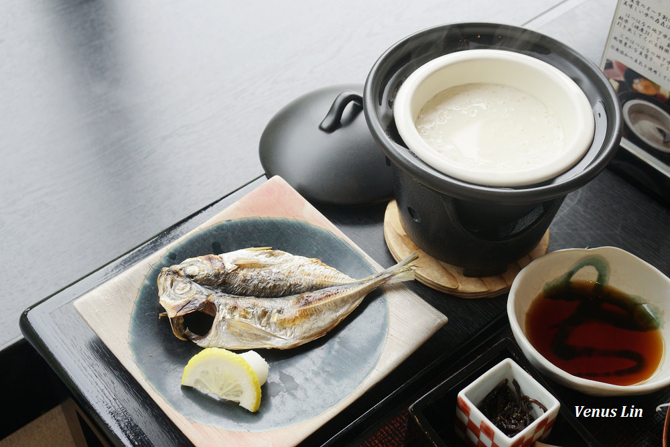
In this picture, how far from the camera is the white ceramic dish at 506,76, in millimeters? Answer in JSON.
=> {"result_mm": 649}
Tell me the distance from the viewpoint to the white inner bowl of pot at 494,118. (in millimeters) Answer in JSON.
=> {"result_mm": 634}
What distance separates the black ceramic pot at 463,204 from the camera, in millimeters? Answer in JSON.
=> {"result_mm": 599}
What is the distance between the camera and the lemon wedge, in millimeters? Answer in JSON.
=> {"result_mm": 596}
Please report the distance between the lens and the black pot lid. (in millimeters) Answer in JSON.
=> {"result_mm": 713}
Tell me the distance between the camera and the round wooden coaster. (in millimeters) Answer in JSON.
=> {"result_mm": 678}
Give me the depth of the spot at 83,384. (in millimeters) Answer in JSON.
=> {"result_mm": 626}
